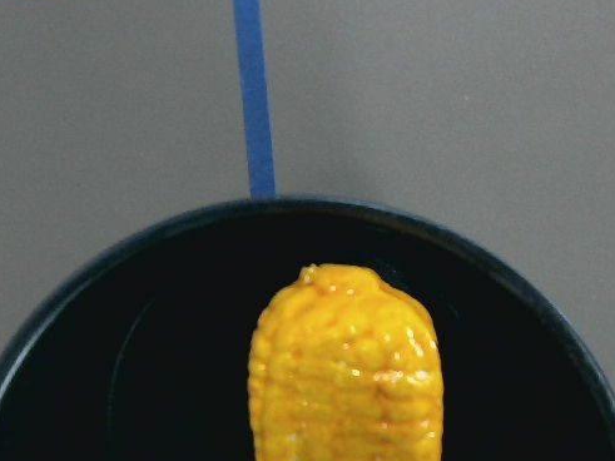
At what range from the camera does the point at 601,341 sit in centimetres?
23.3

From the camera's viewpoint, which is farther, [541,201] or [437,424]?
[541,201]

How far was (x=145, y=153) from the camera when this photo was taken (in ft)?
0.742

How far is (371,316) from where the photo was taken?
14.1 centimetres

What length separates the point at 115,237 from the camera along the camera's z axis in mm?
227

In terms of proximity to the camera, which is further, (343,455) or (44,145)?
(44,145)

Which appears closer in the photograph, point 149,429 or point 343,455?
point 343,455

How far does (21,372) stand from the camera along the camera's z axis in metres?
0.152

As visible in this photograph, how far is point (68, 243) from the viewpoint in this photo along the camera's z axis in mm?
227

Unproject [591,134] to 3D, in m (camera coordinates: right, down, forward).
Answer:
(0.111, -0.037, 0.230)

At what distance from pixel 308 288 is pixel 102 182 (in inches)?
4.65

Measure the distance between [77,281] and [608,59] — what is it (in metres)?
0.210

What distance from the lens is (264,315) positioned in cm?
14.9

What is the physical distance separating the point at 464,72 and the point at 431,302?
0.298ft

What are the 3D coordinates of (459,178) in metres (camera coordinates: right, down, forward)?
(0.060, -0.020, 0.229)

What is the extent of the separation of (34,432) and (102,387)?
38 mm

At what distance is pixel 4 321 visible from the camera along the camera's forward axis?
22.7cm

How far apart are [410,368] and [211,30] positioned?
0.506 ft

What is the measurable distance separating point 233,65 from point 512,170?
0.117m

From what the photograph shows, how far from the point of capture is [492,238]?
23.0 centimetres

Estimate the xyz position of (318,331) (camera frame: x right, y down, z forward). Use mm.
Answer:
(3, 24, 139)
